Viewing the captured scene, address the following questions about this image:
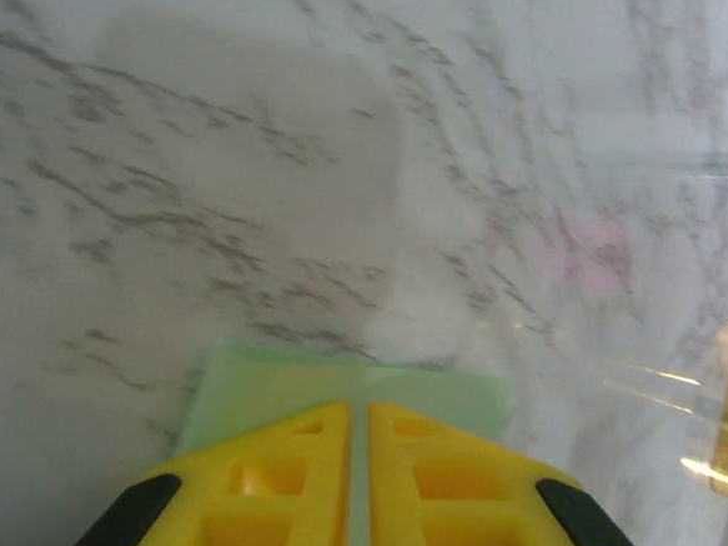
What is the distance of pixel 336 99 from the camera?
0.271 ft

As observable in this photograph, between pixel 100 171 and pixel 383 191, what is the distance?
5.0cm

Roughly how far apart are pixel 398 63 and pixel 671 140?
6.38 inches

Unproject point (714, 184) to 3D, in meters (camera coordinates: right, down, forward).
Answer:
(0.183, -0.046, 0.256)

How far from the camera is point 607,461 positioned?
0.698 ft

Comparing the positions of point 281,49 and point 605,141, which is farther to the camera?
point 605,141

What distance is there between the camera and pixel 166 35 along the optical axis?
0.205 feet

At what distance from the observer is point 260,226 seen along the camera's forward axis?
0.077 m

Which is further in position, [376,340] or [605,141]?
[605,141]

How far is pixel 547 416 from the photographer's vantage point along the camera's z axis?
162 millimetres

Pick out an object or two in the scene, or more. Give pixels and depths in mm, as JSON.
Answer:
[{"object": "paper", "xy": [331, 384], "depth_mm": 93}]

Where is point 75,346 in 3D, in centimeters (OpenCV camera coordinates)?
(-3.7, 0.9, 6.1)

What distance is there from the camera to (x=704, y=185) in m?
0.244

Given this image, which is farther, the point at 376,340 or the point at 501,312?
the point at 501,312

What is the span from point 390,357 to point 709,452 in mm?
404

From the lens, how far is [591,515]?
56 mm

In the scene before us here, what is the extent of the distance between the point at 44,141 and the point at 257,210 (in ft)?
0.097

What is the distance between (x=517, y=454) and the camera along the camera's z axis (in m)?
0.071
